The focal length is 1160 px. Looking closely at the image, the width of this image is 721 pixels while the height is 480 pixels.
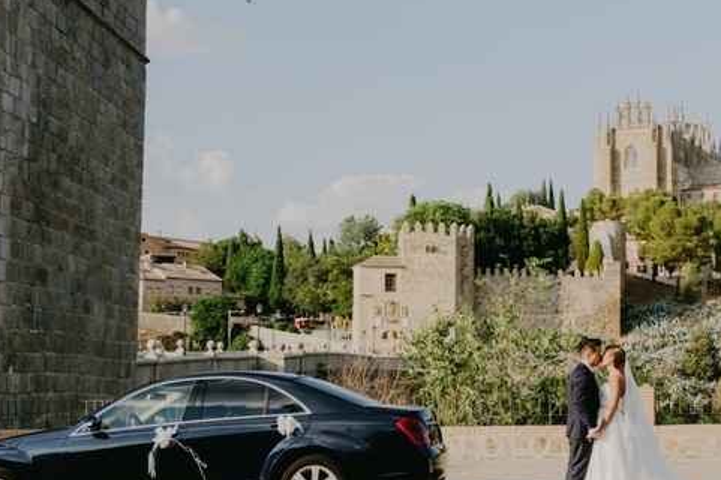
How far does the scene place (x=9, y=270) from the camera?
15.3m

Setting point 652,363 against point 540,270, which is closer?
point 652,363

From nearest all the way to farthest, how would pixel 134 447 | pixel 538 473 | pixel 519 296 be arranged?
pixel 134 447 < pixel 538 473 < pixel 519 296

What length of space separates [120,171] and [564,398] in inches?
325

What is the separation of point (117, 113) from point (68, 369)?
4.60 m

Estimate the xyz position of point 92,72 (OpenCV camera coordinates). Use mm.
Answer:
(-4147, -2587, 18299)

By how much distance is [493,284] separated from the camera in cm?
7355

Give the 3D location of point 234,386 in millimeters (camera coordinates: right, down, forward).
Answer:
(-995, 1159, 9259)

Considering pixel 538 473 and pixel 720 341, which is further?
pixel 720 341

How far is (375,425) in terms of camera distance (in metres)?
8.86

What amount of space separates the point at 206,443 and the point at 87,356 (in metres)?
9.67

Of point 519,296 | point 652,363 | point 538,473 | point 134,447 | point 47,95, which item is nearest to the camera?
point 134,447

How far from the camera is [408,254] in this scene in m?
71.7

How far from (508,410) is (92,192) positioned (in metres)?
7.33

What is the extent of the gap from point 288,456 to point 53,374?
8755 millimetres

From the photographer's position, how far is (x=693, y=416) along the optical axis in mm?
41215

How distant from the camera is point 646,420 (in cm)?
949

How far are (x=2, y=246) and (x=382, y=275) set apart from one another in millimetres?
60745

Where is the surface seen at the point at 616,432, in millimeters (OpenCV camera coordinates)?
(2068, 1556, 9261)

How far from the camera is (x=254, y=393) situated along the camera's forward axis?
919cm

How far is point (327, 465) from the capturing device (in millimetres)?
8810

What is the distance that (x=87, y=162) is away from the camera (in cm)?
1822

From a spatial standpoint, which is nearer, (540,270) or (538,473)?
(538,473)
